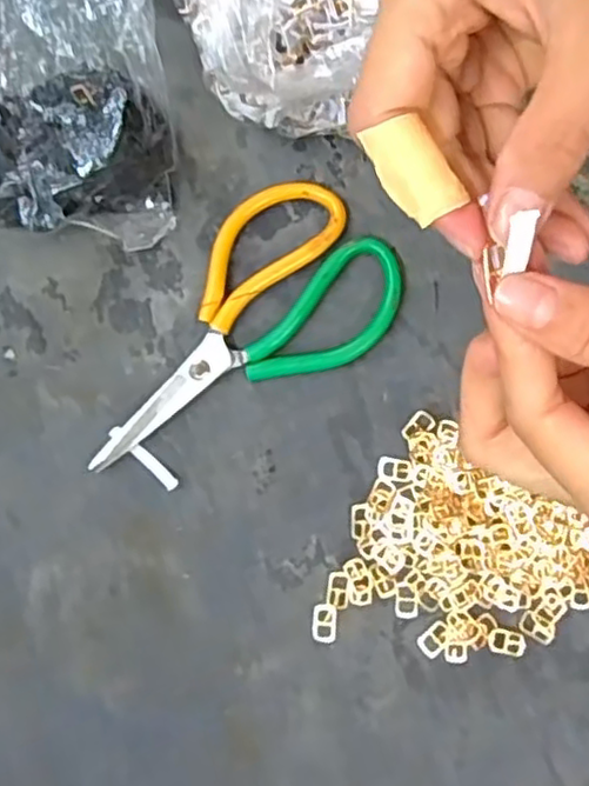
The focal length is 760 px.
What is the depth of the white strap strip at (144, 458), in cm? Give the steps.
Edge pixels: (113, 427), (176, 488)
Physical size ≈ 4.8 cm
Apparent size = √((176 − 113)² + (488 − 427)²) = 88 px
Depth = focal length × physical size / apparent size = 760 × 4.8 / 88 = 41.5 cm
